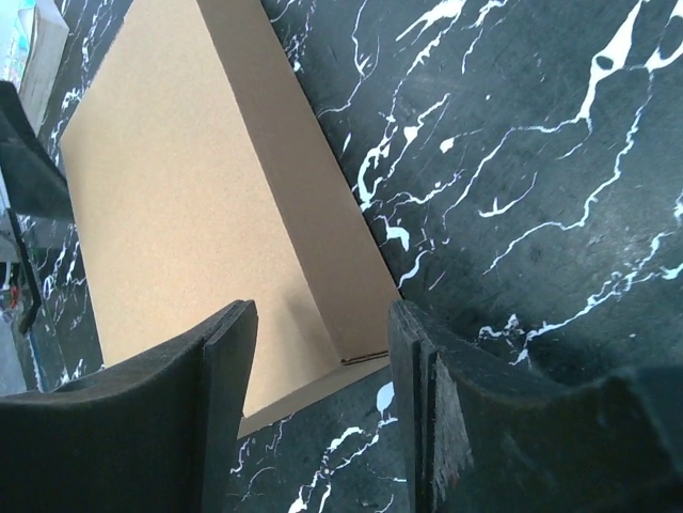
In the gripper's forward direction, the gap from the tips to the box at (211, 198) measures 2.7 in.
